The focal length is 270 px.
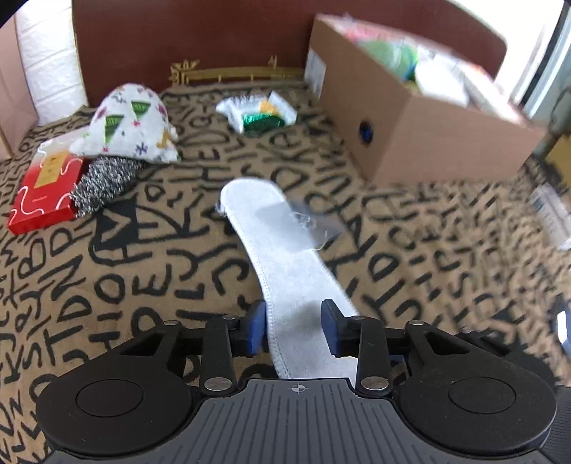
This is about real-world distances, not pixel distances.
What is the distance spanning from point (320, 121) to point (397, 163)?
0.127m

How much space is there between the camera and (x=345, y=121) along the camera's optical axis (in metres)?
0.283

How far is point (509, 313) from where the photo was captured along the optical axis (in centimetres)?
19.7

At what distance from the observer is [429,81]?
222 mm

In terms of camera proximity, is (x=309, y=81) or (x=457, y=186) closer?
(x=457, y=186)

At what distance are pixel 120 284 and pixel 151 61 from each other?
13.39 inches

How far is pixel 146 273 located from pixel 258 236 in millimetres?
88

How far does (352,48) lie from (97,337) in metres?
0.347

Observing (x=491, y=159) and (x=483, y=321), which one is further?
(x=491, y=159)

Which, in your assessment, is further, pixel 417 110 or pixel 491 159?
pixel 491 159

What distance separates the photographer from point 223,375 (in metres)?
0.064

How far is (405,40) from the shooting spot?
0.326 meters

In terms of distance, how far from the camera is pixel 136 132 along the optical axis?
191mm

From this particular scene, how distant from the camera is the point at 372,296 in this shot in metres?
0.191

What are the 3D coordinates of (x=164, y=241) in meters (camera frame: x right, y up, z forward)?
(-0.101, 0.001, 0.187)

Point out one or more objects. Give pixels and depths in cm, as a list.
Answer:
- headboard [178, 36]: 27.0 cm
- lettered cover [143, 278]: 16.8 cm
- insole [286, 257]: 17.2 cm

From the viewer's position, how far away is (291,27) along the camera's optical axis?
0.306 meters

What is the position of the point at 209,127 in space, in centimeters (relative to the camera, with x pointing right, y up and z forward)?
(-9.9, 13.0, 27.2)
